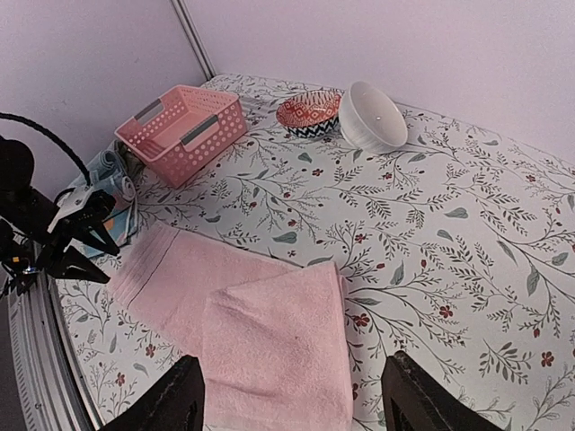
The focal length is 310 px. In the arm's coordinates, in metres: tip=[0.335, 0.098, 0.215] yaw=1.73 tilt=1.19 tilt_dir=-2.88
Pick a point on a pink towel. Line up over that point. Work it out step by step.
Pink towel: pixel (260, 319)
Spot straight below the gripper: (346, 411)
Offset right in the image ≈ -0.079 m
Offset up in the image ≈ 0.101 m
Image right, in the arm's axes = (cos(yaw), sin(yaw)) = (cos(1.73), sin(1.73)) = (-0.159, 0.987)
Image up, in the arm's axes = (-sin(yaw), cos(yaw)) = (-0.987, -0.159)
Move = offset right × image right + offset up × image up = -0.079 × (-0.159, 0.987) + 0.101 × (-0.987, -0.159) = (-0.087, -0.094) m
Goal = tip + move = (0.335, 0.098) + (-0.087, -0.094) = (0.248, 0.004) m
Length of the move = √((-0.087)² + (-0.094)²) = 0.128 m
Lined up before moving (within 0.02 m)? 0.128 ≥ 0.02, so no
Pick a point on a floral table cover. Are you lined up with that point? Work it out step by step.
Floral table cover: pixel (447, 231)
Spot straight below the gripper: (346, 411)
Offset right in the image ≈ 0.145 m
Offset up in the image ≈ 0.185 m
Image right, in the arm's axes = (cos(yaw), sin(yaw)) = (cos(1.73), sin(1.73)) = (-0.159, 0.987)
Image up, in the arm's axes = (-sin(yaw), cos(yaw)) = (-0.987, -0.159)
Move = offset right × image right + offset up × image up = 0.145 × (-0.159, 0.987) + 0.185 × (-0.987, -0.159) = (-0.206, 0.114) m
Goal = tip + move = (0.335, 0.098) + (-0.206, 0.114) = (0.129, 0.212) m
Length of the move = √((-0.206)² + 0.114²) = 0.235 m
Lined up (within 0.02 m)? 0.235 ≥ 0.02, so no
